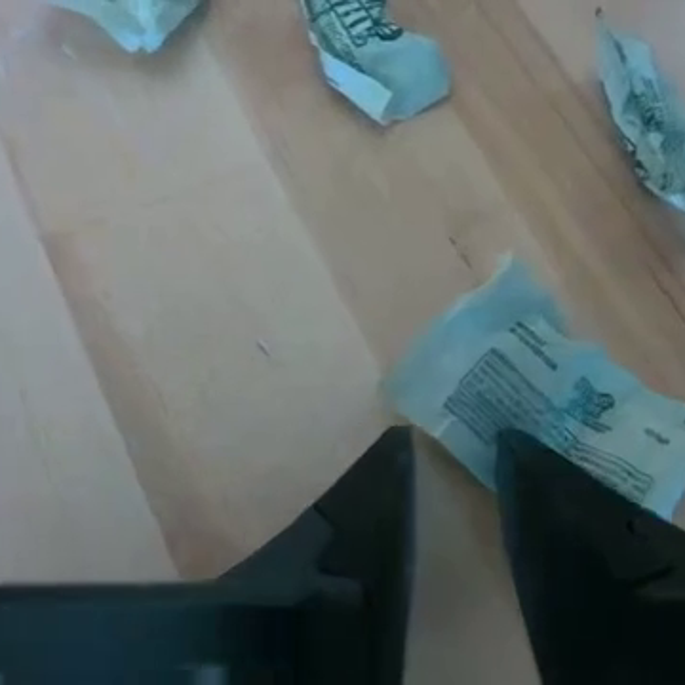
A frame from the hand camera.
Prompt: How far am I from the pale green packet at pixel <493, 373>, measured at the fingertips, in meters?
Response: 0.016 m

